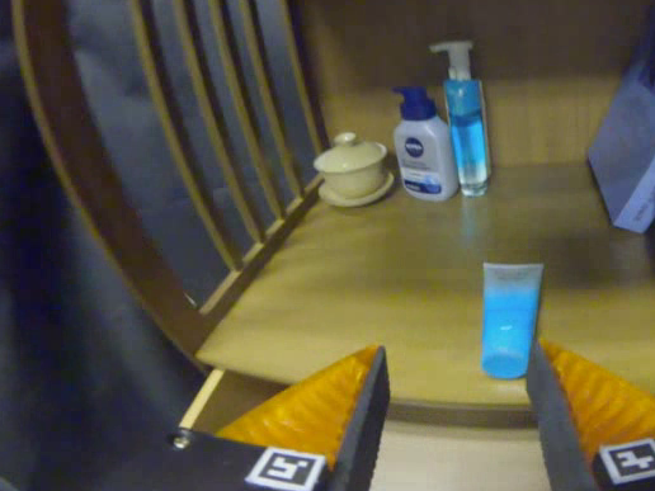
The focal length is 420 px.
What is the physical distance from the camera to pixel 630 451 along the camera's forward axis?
0.193 ft

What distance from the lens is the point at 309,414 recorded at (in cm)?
10.7

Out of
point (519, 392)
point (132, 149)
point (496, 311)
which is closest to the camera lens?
point (519, 392)

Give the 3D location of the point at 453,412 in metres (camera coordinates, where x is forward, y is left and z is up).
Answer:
(0.327, -0.098, -0.172)

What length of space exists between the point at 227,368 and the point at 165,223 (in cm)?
42.2

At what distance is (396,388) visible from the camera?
0.836 ft

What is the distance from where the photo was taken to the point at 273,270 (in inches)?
16.14

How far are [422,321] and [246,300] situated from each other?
165 millimetres

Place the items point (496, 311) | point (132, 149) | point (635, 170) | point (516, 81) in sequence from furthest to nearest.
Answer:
point (132, 149)
point (516, 81)
point (635, 170)
point (496, 311)

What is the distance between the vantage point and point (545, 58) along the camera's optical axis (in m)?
0.371

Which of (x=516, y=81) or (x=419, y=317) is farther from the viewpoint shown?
(x=516, y=81)

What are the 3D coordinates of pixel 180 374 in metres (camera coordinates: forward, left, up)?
(0.752, 0.306, -0.291)

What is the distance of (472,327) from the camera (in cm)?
27.9

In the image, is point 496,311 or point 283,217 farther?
point 283,217

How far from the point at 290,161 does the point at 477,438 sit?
1.248 ft

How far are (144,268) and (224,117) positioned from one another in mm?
195

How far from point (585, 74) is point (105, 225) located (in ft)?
1.628

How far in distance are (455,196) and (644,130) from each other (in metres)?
0.223

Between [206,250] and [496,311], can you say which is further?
[206,250]

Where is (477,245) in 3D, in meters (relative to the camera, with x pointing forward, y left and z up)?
(0.357, -0.134, -0.002)

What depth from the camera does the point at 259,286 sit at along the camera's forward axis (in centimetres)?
39.4

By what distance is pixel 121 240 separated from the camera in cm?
27.2

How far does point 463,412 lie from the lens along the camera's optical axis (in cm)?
32.2
